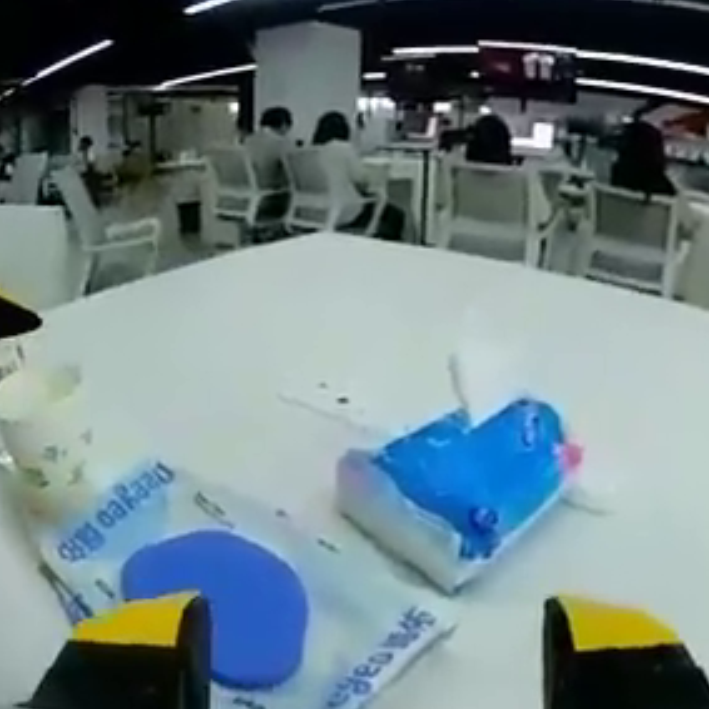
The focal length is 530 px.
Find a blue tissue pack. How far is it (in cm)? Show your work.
Location: (449, 494)
Edges: (434, 421), (489, 564)
Apparent size = √((489 − 434)² + (564 − 421)²) = 153 px
True size ≈ 8.5 cm
Distance = focal length × true size ÷ apparent size = 530 × 8.5 ÷ 153 = 29.4 cm
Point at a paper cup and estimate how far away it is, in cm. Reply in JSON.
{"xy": [63, 464], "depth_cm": 29.9}
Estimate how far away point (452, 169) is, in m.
2.606
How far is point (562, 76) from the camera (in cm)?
311.5
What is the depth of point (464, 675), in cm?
22.0
